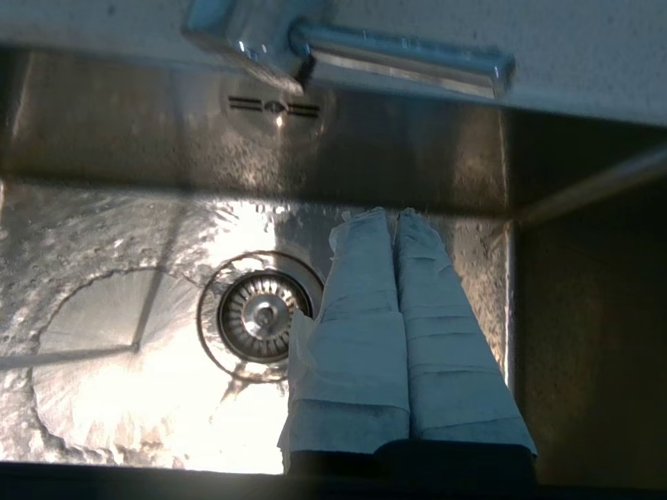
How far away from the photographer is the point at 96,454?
1.227 ft

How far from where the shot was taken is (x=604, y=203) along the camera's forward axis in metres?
0.333

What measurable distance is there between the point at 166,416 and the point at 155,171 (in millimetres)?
206

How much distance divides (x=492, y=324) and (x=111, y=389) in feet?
1.170

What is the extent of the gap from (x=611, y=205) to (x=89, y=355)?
436 millimetres

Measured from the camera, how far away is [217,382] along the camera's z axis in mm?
387

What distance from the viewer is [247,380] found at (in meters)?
0.391

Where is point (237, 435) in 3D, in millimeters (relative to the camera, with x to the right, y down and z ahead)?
(-82, 159, 383)

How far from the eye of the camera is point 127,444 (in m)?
0.372

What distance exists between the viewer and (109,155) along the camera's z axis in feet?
1.168

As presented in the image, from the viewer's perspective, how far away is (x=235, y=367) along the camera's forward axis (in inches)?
15.42

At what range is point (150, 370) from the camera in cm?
38.6

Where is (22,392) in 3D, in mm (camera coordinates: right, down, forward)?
(-255, 117, 370)

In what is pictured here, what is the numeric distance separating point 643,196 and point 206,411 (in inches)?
14.69

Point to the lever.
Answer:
(399, 61)
